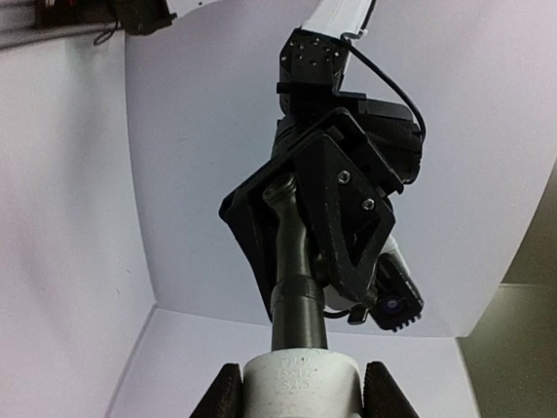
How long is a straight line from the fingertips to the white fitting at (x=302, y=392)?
The white fitting at (x=302, y=392) is 1.8 cm away.
